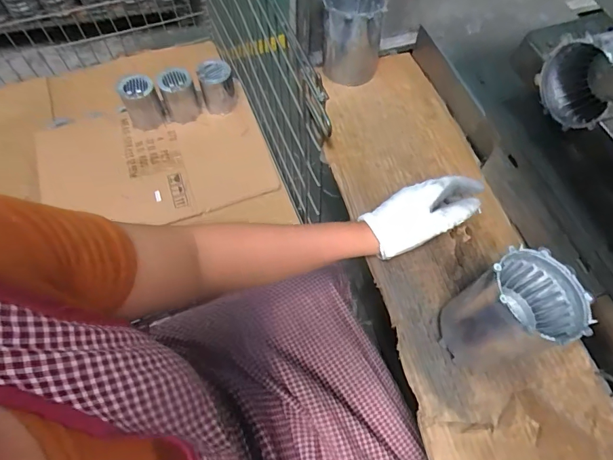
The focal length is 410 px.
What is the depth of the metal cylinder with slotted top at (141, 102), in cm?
108.1
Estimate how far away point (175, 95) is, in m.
1.06
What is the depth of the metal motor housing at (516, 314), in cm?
42.5
